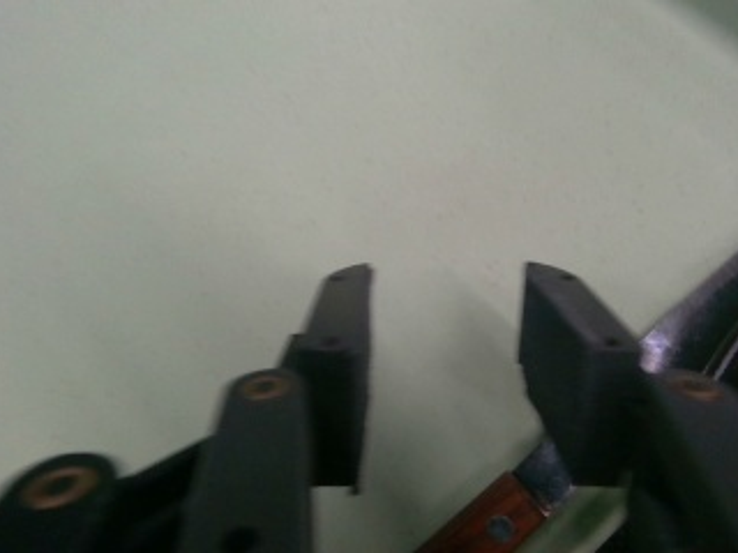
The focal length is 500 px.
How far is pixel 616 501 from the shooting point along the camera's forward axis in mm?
95

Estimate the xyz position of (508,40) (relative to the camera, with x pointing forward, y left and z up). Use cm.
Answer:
(14.9, -4.2, 7.2)

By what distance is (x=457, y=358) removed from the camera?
13.2 centimetres

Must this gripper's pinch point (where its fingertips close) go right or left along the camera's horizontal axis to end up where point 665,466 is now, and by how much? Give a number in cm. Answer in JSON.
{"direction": "right", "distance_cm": 2.0}

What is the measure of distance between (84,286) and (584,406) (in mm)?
146

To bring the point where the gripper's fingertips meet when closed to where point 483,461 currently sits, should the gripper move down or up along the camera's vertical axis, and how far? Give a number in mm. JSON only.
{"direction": "down", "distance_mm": 41}

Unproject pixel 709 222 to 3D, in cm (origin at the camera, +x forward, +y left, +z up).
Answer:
(12.6, -9.0, 1.4)

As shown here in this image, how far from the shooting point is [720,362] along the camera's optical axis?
3.93 inches

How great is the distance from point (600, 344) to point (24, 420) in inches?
6.21

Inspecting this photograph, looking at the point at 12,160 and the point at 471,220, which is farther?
the point at 12,160

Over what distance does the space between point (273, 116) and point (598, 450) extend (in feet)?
0.431

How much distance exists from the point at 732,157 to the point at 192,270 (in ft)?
0.508

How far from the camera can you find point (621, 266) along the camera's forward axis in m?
0.129

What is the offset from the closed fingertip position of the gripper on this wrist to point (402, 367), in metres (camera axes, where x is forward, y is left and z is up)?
(0.023, 0.007, -0.018)

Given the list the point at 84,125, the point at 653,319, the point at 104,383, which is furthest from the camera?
the point at 84,125

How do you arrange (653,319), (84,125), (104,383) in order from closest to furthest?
(653,319) < (104,383) < (84,125)

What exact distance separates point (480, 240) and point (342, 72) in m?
0.070

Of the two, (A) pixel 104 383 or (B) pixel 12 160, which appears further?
(B) pixel 12 160

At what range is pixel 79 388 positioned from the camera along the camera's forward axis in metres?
0.149

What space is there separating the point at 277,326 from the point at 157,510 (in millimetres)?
80

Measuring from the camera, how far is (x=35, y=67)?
180 mm

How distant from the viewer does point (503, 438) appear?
0.125 metres

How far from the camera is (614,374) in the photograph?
7.0 centimetres

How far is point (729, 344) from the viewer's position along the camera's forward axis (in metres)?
0.101

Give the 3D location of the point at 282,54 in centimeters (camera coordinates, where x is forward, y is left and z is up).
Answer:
(16.3, 2.8, 7.2)

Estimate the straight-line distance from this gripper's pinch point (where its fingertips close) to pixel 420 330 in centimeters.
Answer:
2.5

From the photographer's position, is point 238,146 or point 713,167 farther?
point 238,146
